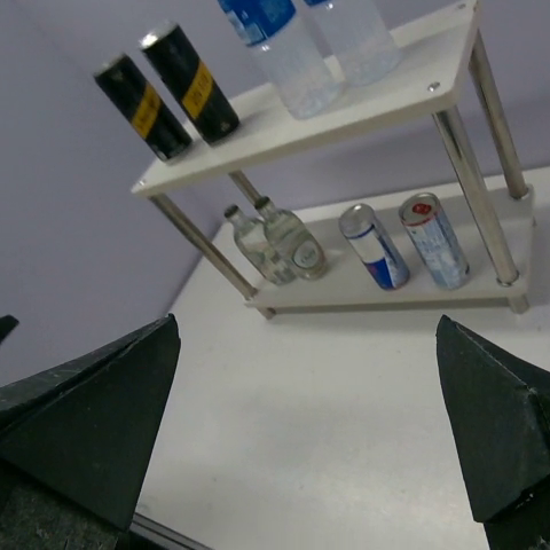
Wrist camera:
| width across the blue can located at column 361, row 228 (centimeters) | 5 |
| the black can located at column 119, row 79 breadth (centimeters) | 5 |
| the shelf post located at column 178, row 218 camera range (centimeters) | 71 |
